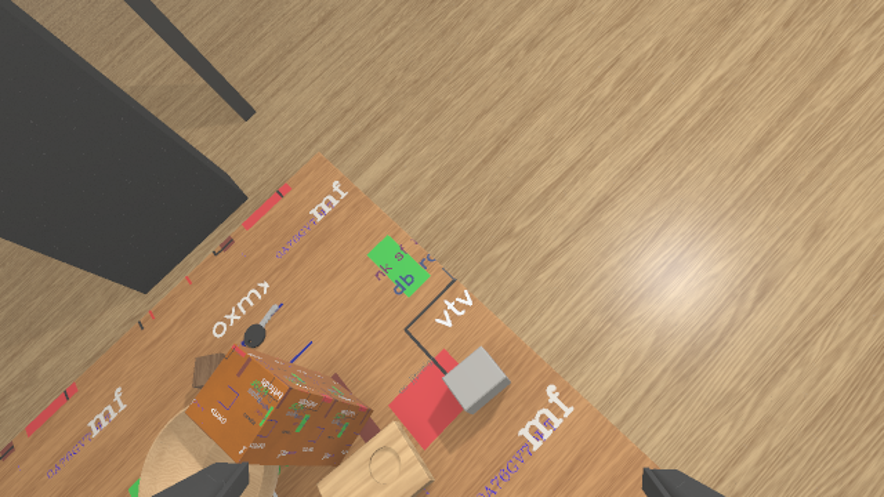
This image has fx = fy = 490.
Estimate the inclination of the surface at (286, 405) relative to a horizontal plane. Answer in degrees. 89 deg
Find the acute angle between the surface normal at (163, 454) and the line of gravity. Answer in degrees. 80 deg
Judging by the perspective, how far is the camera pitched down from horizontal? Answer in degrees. 61 deg
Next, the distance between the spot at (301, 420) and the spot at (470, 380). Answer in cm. 15 cm
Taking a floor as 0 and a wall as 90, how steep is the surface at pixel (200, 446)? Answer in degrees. 50 deg
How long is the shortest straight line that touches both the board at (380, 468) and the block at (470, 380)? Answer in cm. 6 cm
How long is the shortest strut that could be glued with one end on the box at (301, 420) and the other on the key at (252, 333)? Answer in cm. 10 cm
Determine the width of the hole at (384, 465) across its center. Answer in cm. 3 cm
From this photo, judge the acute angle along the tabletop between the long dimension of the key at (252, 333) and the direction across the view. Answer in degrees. 64 deg
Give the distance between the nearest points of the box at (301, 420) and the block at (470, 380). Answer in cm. 8 cm
